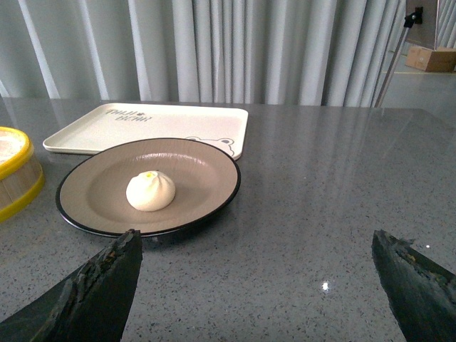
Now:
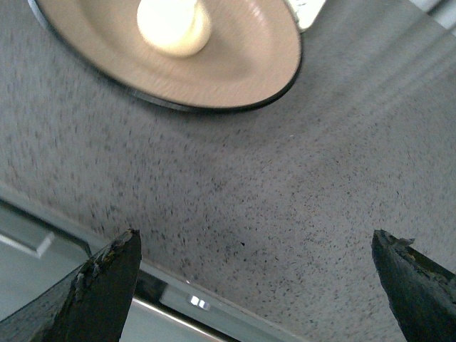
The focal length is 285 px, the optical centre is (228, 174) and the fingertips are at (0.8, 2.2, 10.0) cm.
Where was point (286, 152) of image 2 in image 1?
[264, 231]
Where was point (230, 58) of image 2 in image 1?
[194, 194]
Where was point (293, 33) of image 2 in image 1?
[227, 159]
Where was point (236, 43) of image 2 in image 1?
[195, 184]
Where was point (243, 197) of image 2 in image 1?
[246, 275]
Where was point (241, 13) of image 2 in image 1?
[191, 167]
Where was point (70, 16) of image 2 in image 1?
[83, 213]
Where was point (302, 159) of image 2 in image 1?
[279, 230]
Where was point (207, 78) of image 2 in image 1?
[183, 210]
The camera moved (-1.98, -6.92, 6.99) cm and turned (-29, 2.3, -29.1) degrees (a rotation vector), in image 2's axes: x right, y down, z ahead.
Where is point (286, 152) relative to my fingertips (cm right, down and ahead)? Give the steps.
Same point in image 1: (264, 231)
Lens distortion: small
With the camera's turn undone = (264, 231) rotated by (29, -2.3, 29.1) degrees = (257, 97)
Disparity in y = 97 − 152 = -55 px
Pixels from centre = 97 − 174 = -77 px
Depth = (focal length × move down − pixels from centre × move ahead) / disparity = (285 × (-6.92) − (-77) × 6.99) / (-55) = (-1972.2 − (-538.23)) / (-55) = -1433.97 / (-55) = 26.1 cm
Right of the camera = (x − centre x) × depth / focal length = (286 − 228) × 26.1 / 285 = 5.3 cm
Down from the camera = (y − centre y) × depth / focal length = (152 − 174) × 26.1 / 285 = -2.0 cm
From the fingertips = (right, down, depth) − fingertips = (5.3, -2.0, 26.1) − (0.8, 2.2, 10.0) = (4.5, -4.2, 16.1) cm
Between the fingers? no
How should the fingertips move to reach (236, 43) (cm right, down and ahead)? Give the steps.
Same point in image 1: (195, 184)
Lens distortion: small, but the parallax is too slight for a reliable depth
Depth ≈ 27.6 cm
Right of the camera = (x − centre x) × depth / focal length = (236 − 228) × 27.6 / 285 = 0.8 cm
Down from the camera = (y − centre y) × depth / focal length = (43 − 174) × 27.6 / 285 = -12.7 cm
From the fingertips = (right, down, depth) − fingertips = (0.8, -12.7, 27.6) − (0.8, 2.2, 10.0) = (0.0, -14.9, 17.6) cm
Between the fingers? no
